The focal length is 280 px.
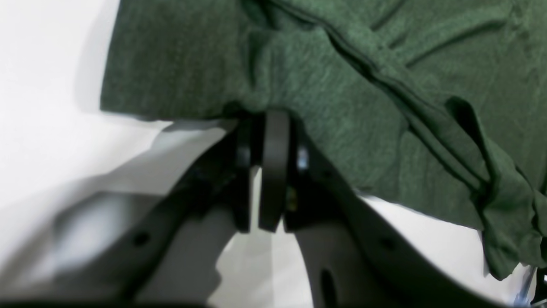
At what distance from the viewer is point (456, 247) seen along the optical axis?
0.854 ft

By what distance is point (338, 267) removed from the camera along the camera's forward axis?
2.90 inches

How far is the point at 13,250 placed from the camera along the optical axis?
9.1 centimetres

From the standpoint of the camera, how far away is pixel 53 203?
0.310ft

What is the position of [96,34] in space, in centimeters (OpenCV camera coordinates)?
(-6.0, -4.1, 9.4)

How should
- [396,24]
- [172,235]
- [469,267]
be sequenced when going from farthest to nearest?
[469,267] > [396,24] > [172,235]

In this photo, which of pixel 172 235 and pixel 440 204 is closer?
pixel 172 235

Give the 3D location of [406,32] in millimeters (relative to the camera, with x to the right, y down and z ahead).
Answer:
(86, -78, 181)

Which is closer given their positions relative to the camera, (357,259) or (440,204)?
(357,259)

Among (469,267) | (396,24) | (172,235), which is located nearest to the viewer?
(172,235)

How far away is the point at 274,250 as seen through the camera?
5.85 inches

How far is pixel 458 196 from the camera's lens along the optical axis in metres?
0.236

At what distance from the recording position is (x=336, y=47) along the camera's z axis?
14.3 cm

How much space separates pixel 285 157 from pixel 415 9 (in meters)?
0.158

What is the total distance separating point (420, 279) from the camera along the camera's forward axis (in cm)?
5.6

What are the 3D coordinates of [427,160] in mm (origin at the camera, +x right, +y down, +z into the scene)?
(108, 4, 200)

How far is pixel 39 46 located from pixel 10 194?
4.8 centimetres

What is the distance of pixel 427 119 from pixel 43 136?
0.198m

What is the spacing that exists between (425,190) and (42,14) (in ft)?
0.749

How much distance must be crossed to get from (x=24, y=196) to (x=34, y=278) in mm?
29

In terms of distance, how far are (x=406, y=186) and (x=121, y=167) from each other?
0.167m

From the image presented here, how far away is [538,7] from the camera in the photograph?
0.302m
